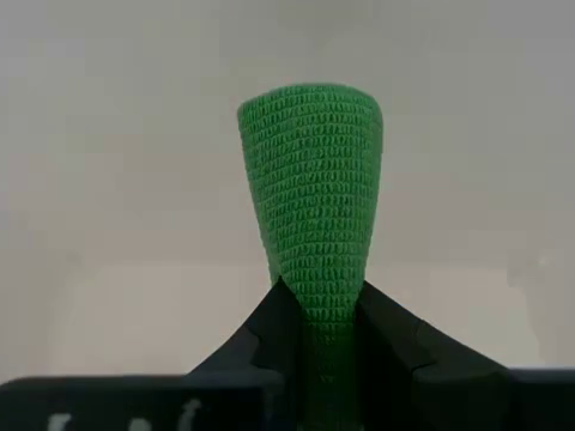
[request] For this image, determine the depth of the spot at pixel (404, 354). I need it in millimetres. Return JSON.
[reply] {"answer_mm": 63}
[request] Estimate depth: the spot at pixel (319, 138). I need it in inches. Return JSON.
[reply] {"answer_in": 3.7}
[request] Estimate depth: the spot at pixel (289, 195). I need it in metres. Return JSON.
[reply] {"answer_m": 0.096}
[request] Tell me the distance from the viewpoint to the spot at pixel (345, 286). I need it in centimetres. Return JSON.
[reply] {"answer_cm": 9.1}
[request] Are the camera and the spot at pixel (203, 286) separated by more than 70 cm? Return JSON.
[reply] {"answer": false}
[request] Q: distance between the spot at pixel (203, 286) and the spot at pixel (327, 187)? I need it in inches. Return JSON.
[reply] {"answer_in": 7.7}
